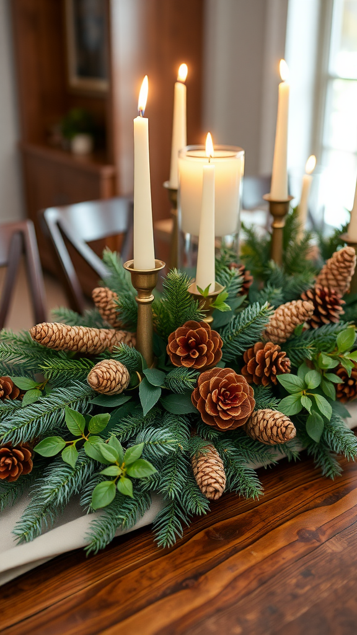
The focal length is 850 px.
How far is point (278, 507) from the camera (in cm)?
91.3
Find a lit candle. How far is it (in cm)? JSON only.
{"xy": [142, 189], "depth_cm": 86.1}
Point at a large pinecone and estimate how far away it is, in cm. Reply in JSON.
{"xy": [224, 399], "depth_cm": 88.4}
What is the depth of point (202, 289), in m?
0.936
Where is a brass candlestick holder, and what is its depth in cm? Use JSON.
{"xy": [145, 305], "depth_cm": 91.1}
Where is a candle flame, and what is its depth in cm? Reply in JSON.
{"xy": [143, 96], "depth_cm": 88.0}
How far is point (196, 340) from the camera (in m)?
0.919
